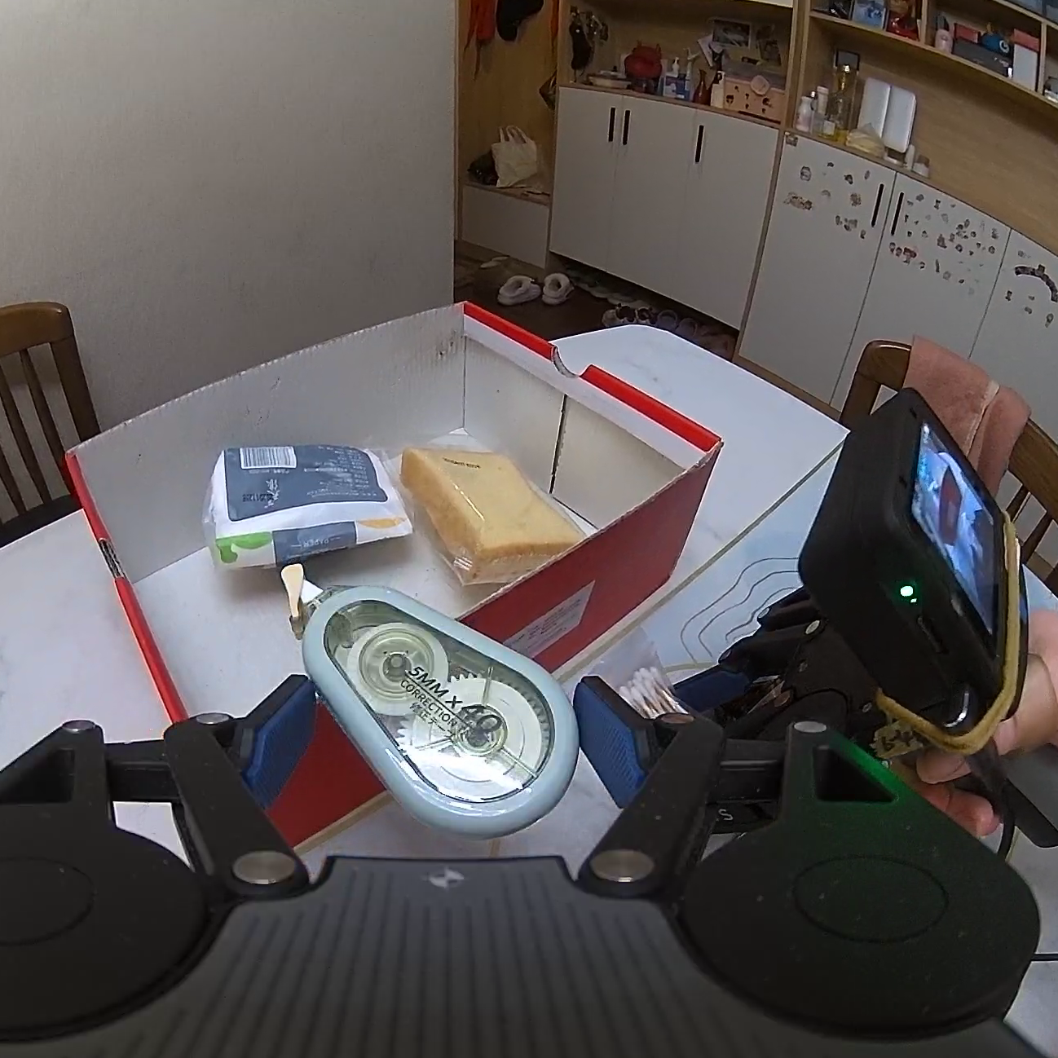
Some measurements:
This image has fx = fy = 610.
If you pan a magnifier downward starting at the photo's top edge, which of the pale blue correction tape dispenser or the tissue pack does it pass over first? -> the tissue pack
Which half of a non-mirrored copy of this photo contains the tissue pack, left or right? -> left
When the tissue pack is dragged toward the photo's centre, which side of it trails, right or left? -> left
